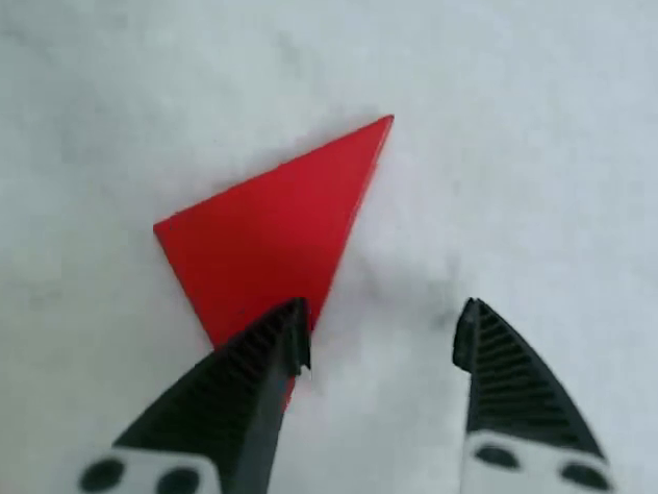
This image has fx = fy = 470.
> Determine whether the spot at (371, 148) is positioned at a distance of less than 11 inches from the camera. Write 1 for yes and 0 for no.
1
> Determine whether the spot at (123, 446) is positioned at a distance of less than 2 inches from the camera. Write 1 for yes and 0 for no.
0
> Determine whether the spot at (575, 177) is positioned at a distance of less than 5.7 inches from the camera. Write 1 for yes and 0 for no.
1
